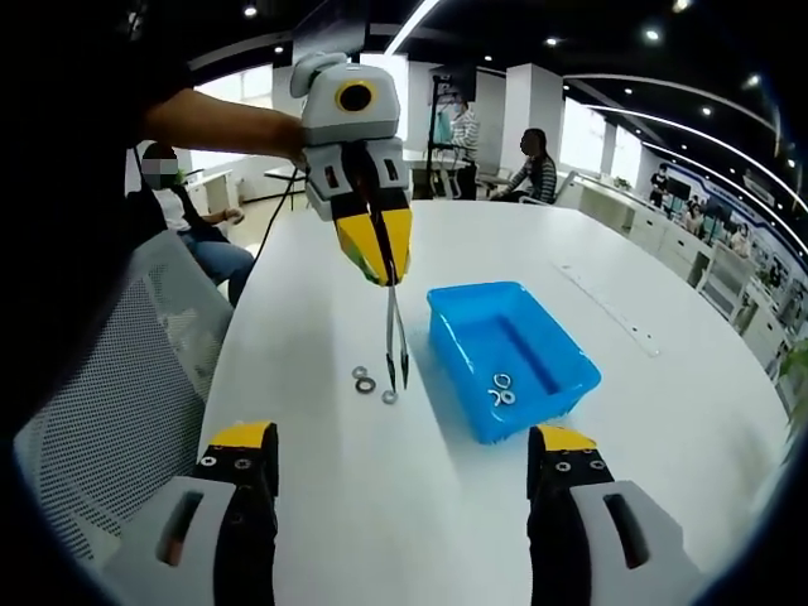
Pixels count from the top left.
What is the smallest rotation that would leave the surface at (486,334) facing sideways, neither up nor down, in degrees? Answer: 88
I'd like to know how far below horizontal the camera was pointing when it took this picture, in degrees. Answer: 36
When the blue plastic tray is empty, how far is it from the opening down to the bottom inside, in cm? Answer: 5
